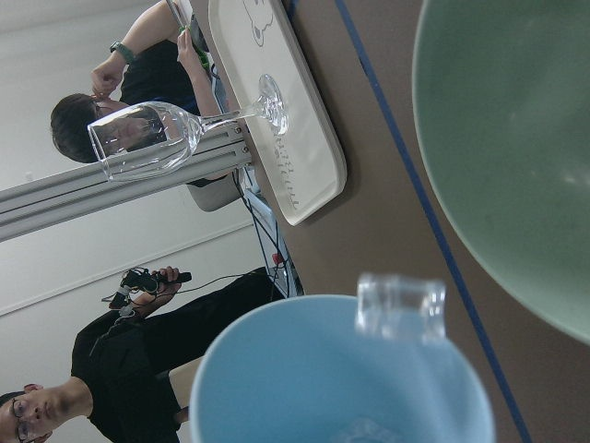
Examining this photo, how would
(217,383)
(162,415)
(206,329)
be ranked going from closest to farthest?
(217,383)
(162,415)
(206,329)

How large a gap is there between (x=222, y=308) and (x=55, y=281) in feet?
3.916

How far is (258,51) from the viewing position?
18.77 inches

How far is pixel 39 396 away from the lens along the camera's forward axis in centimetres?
144.5

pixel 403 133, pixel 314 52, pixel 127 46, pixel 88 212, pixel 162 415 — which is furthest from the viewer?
pixel 127 46

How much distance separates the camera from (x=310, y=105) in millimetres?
399

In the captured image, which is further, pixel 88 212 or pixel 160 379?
pixel 160 379

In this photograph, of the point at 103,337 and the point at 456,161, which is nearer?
the point at 456,161

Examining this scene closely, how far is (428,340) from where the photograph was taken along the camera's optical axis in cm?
17.9

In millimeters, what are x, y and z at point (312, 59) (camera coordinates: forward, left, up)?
(369, -14, 141)

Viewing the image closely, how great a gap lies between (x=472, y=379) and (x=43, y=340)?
2.511 meters

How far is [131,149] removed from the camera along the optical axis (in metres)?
0.433

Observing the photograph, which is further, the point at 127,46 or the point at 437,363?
the point at 127,46

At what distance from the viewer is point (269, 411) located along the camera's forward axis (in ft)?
0.592

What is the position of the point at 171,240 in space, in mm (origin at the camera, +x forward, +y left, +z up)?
(2472, 718, -94)

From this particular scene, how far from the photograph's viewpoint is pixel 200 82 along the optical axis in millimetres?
1185

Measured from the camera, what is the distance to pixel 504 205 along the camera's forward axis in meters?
0.170

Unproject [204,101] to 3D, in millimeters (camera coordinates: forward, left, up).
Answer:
(1186, 253, 337)

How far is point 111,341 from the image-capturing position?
1126mm

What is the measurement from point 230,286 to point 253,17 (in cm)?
133.6

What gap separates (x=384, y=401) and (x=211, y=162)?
0.516 meters

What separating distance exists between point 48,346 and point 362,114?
7.931ft

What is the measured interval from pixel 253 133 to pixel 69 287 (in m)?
2.114
